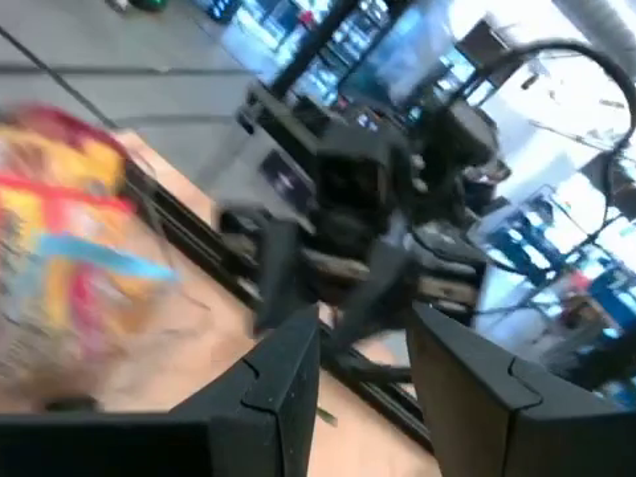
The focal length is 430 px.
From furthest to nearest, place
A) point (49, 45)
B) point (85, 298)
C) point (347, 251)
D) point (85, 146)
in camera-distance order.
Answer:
point (49, 45) > point (85, 146) > point (85, 298) > point (347, 251)

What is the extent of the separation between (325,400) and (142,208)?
1.197 ft

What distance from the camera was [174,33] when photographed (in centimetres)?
424.9

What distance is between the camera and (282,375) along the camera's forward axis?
0.068 m

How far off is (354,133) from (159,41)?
13.685ft

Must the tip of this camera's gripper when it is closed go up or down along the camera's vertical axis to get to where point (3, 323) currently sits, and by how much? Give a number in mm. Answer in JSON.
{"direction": "down", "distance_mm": 35}

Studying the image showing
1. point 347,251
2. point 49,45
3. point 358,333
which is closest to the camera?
point 358,333

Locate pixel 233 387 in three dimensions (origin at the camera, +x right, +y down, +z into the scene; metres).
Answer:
(-0.013, 0.022, 0.064)

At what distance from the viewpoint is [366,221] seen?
279 millimetres

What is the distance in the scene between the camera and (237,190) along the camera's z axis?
111.92 inches

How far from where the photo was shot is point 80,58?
2568 mm

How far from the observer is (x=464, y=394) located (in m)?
0.072

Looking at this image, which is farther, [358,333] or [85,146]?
[85,146]

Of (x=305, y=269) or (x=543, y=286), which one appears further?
(x=543, y=286)

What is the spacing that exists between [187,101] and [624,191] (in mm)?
4018

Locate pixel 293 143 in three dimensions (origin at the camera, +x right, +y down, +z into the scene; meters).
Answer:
(-0.053, -0.209, 0.951)

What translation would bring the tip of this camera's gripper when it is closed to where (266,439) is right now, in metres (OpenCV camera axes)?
(-0.017, 0.004, -0.057)

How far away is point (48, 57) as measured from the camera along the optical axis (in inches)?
91.72

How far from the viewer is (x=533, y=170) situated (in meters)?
4.487

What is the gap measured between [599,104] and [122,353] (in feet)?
16.450

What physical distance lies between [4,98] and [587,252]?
16.041 feet

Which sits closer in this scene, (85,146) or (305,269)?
(305,269)

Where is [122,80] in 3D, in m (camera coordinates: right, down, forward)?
(-1.262, -1.024, 2.773)

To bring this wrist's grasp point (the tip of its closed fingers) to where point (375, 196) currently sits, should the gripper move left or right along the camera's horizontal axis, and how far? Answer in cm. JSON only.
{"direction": "right", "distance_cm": 2.6}

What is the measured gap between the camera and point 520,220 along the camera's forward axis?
461.3 cm

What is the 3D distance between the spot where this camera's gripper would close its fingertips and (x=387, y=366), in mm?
559

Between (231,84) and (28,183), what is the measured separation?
444.9cm
